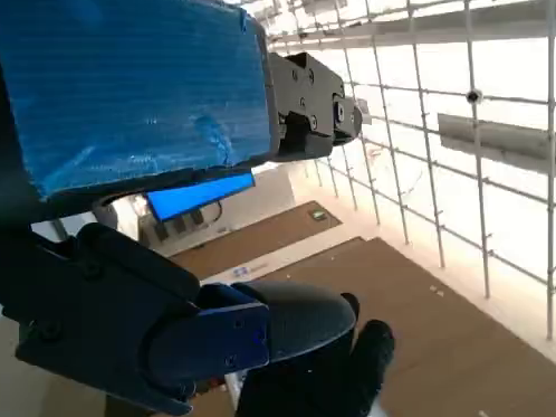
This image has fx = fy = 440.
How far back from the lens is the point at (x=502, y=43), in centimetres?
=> ~254.2 centimetres
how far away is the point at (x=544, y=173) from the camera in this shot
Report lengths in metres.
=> ~2.558 metres
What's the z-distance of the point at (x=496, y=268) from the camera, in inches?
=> ~120.6 inches
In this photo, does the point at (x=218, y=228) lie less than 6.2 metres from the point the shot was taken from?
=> yes
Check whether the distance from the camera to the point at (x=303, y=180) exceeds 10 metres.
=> no
